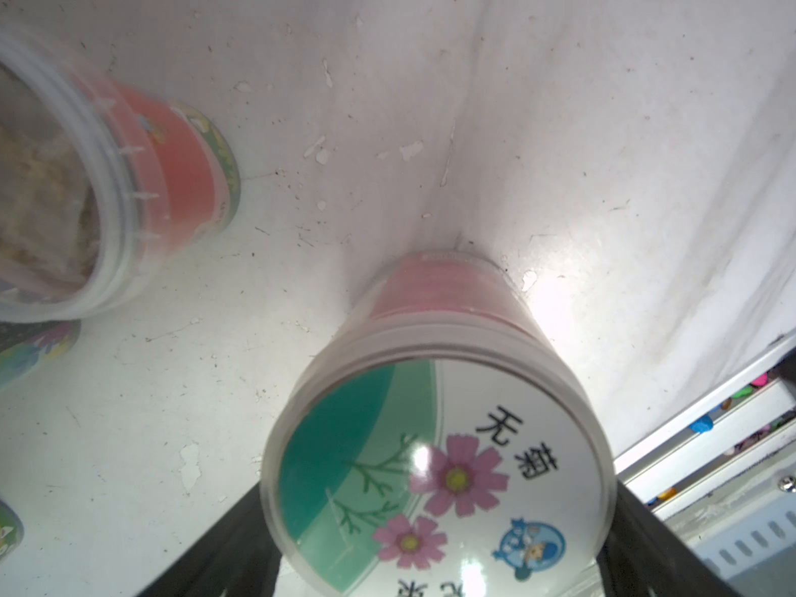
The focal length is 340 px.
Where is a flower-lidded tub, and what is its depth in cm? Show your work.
Position in the image: (436, 483)
Endpoints: (287, 558), (565, 366)
Span in the image = √((565 − 287)² + (558 − 366)²) = 338 px
True span ≈ 7.9 cm
Distance = focal length × true span / span in the image = 340 × 7.9 / 338 = 7.9 cm
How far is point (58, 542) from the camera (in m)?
0.218
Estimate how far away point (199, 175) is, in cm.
11.5
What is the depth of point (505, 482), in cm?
7.5
